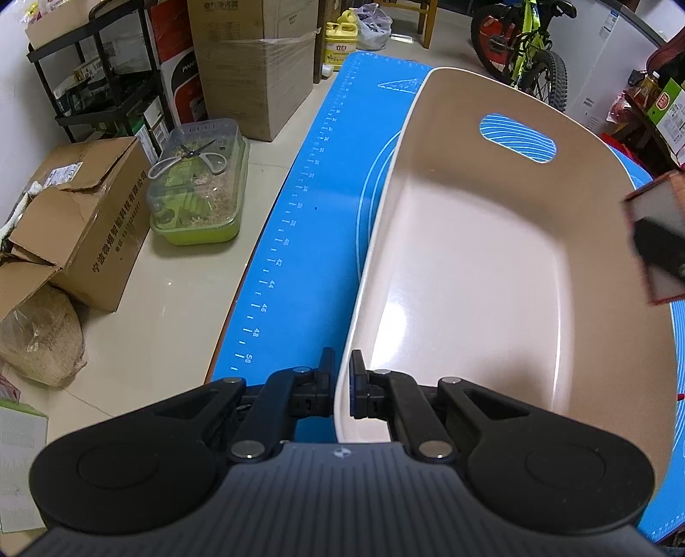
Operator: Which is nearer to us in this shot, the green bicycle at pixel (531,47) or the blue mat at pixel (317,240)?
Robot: The blue mat
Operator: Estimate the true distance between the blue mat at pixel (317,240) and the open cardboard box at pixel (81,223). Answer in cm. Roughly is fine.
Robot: About 59 centimetres
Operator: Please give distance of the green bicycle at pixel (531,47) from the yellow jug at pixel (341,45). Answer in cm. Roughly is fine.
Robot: About 79 centimetres
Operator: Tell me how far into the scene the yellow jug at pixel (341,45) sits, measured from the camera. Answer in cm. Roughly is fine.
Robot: About 112 centimetres
